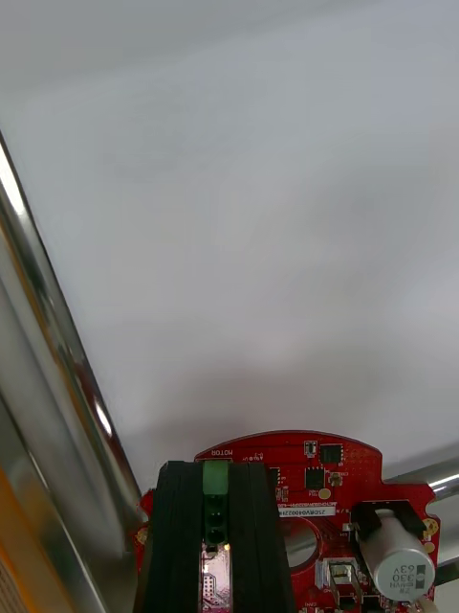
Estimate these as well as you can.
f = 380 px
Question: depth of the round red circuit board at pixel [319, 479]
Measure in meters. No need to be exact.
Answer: It's about 0.12 meters away.

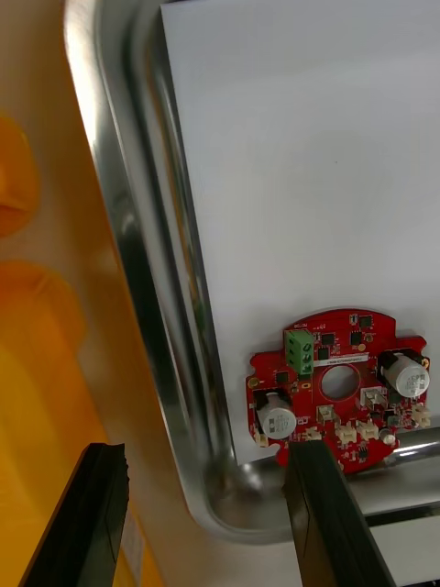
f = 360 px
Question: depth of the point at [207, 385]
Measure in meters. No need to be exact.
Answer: It's about 0.17 meters away.

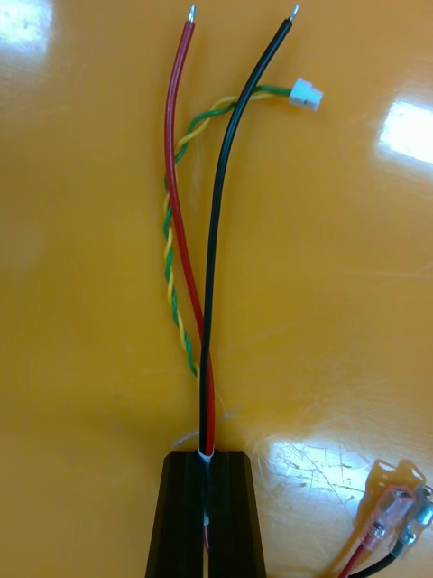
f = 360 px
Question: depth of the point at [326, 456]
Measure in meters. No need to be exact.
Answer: It's about 0.10 meters away.

